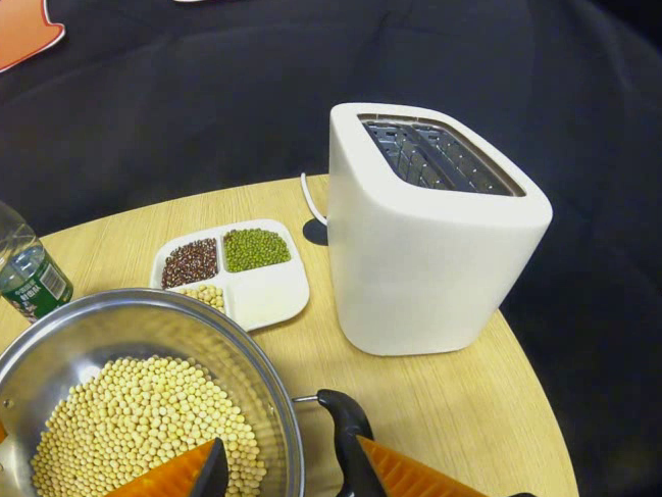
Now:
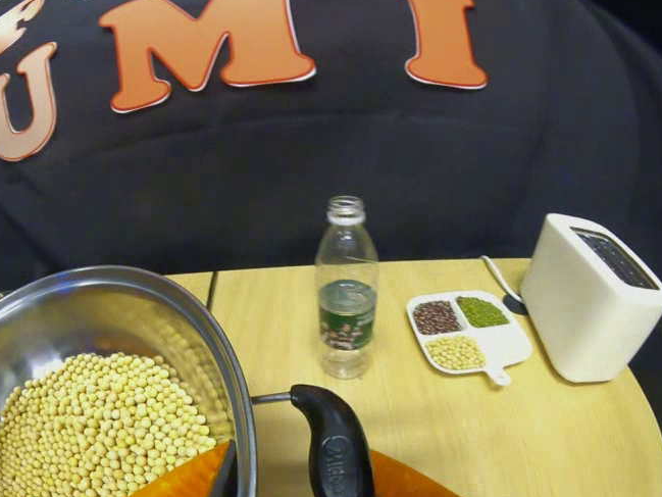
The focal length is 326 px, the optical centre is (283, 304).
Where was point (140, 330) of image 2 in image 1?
[169, 336]
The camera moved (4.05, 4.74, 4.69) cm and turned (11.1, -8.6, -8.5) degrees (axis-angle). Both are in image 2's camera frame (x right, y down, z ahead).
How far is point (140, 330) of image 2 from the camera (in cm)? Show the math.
Same point in image 1: (169, 336)
Lens distortion: too large to triangulate
Estimated depth ≈ 19.7 cm
